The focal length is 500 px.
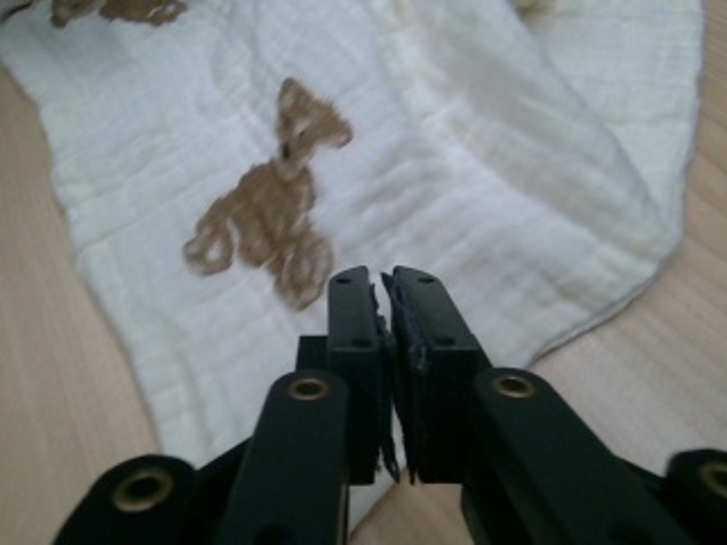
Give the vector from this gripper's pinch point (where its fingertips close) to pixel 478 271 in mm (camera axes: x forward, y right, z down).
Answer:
(41, 32, -7)

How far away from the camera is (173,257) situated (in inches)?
6.48

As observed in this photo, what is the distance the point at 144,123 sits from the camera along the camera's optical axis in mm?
197

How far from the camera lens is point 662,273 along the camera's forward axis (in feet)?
0.487

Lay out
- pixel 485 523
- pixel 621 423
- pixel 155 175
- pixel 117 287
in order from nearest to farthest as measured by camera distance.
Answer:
pixel 485 523, pixel 621 423, pixel 117 287, pixel 155 175

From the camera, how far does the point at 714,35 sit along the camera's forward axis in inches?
7.57

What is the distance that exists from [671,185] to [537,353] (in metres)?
0.074

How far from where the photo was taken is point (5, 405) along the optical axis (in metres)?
0.144

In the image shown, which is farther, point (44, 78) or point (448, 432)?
point (44, 78)

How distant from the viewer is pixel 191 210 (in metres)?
0.174

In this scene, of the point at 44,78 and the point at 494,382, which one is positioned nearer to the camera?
the point at 494,382

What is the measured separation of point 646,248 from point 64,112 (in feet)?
0.750

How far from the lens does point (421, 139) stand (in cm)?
17.9

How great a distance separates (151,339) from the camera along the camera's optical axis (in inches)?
5.93

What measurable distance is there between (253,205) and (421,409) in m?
0.118

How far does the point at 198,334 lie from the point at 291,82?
0.358 feet

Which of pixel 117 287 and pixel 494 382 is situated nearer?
pixel 494 382

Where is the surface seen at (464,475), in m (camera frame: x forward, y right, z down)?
(0.074, 0.015, 0.030)

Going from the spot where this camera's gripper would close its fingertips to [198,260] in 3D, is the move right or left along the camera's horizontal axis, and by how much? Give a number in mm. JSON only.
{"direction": "left", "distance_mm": 58}

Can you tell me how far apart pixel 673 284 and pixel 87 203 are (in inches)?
7.80

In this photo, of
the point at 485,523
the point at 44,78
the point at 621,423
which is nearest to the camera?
the point at 485,523

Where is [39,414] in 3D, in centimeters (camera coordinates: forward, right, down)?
(14.2, -9.7, 4.2)

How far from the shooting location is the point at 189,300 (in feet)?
0.512

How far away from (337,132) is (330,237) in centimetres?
4.5

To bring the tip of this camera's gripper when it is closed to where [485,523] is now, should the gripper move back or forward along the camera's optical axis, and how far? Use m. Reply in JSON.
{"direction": "back", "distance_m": 0.047}

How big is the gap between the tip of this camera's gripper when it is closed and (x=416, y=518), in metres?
0.056

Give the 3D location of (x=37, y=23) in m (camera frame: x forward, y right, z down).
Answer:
(0.238, -0.164, -0.125)
